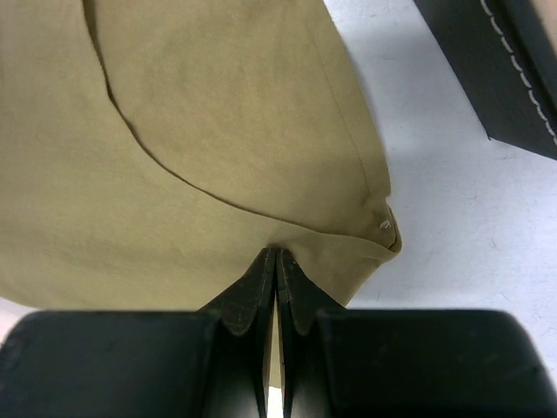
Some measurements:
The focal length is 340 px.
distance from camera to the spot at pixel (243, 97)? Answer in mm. 126
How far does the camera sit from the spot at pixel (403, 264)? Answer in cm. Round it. 14
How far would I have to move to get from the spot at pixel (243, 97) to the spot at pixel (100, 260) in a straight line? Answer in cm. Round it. 10
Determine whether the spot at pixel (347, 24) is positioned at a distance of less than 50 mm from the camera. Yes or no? No.
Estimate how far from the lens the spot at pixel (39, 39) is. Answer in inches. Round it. 5
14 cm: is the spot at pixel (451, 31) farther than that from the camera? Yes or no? No.
